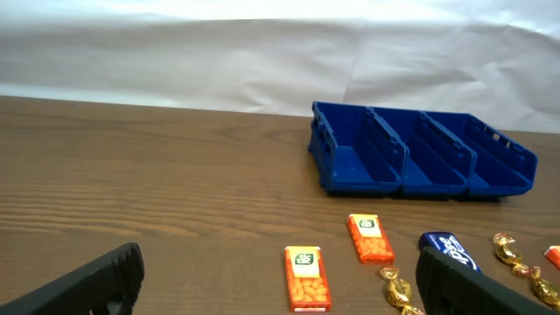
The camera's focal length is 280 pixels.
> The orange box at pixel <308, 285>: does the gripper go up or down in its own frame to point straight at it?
down
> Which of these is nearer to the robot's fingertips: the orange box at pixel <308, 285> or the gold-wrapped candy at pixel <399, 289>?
the orange box
